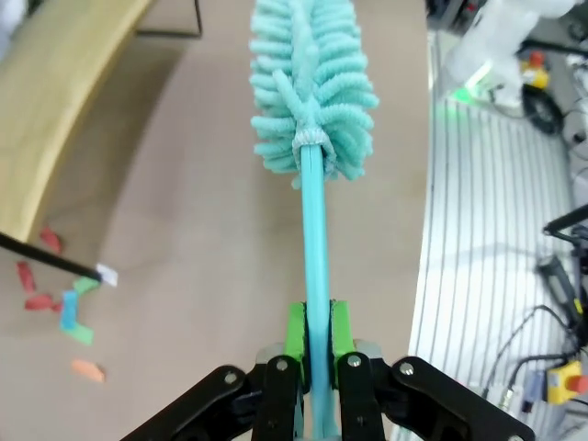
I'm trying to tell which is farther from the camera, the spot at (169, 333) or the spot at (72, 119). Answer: The spot at (169, 333).
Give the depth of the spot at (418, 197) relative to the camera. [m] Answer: 0.432 m.
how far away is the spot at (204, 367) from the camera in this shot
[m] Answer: 0.349 m.
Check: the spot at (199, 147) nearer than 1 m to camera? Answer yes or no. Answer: Yes.
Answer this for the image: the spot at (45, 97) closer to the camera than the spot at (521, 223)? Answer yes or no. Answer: Yes.
